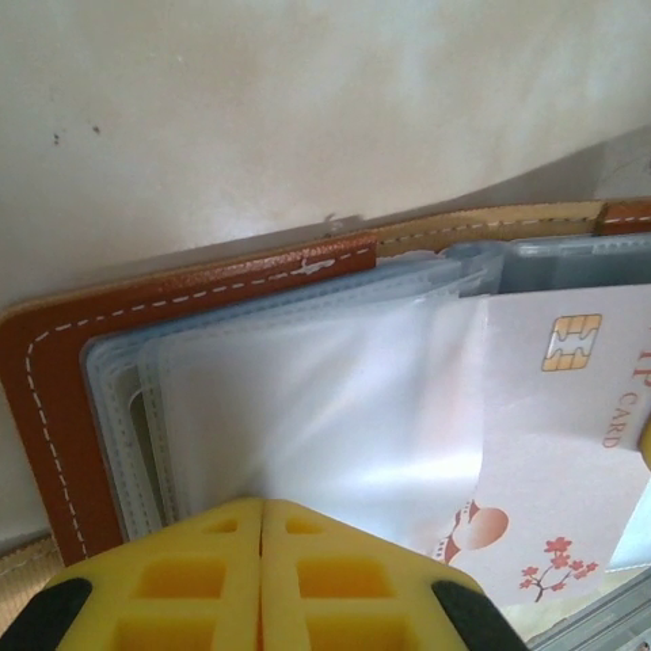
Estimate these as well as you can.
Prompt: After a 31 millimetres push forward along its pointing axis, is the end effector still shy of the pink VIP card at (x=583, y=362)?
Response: nope

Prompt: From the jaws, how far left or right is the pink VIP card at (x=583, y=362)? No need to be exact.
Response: right 6 centimetres

